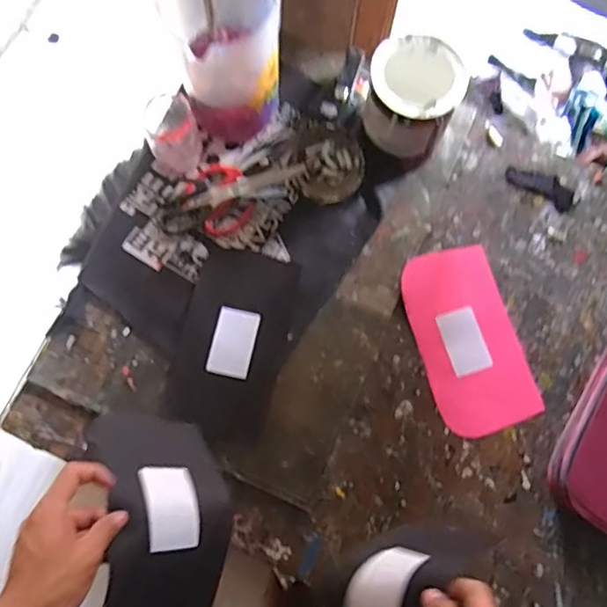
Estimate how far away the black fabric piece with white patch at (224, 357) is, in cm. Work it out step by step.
Endpoints: (262, 254), (206, 439)
Physical span ≈ 24.2 cm
Apparent span = √((262 - 206)² + (439 - 254)²) = 193 px
Focal length ≈ 600 px
Distance = focal length × physical span / apparent span = 600 × 24.2 / 193 = 75.2 cm
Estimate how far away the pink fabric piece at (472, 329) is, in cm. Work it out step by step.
Endpoints: (430, 252), (500, 430)
Physical span ≈ 24.3 cm
Apparent span = √((500 - 430)² + (430 - 252)²) = 191 px
Distance = focal length × physical span / apparent span = 600 × 24.3 / 191 = 76.3 cm
